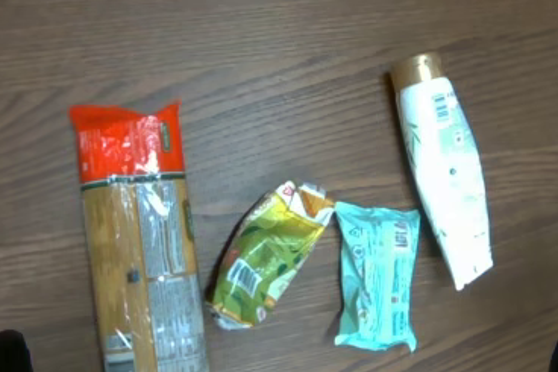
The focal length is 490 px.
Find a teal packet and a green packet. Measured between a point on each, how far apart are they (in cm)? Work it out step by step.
Teal packet: pixel (381, 230), depth ≈ 44.3 cm
Green packet: pixel (284, 223), depth ≈ 41.1 cm
Gap in the image plane ≈ 8.8 cm
Depth gap = 44.3 - 41.1 = 3.2 cm
Distance = √(gap in the image plane² + depth gap²) = √(8.8² + 3.2²) = 9.4 cm
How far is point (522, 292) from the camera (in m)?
0.491
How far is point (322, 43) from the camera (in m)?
0.472
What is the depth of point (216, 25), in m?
0.453
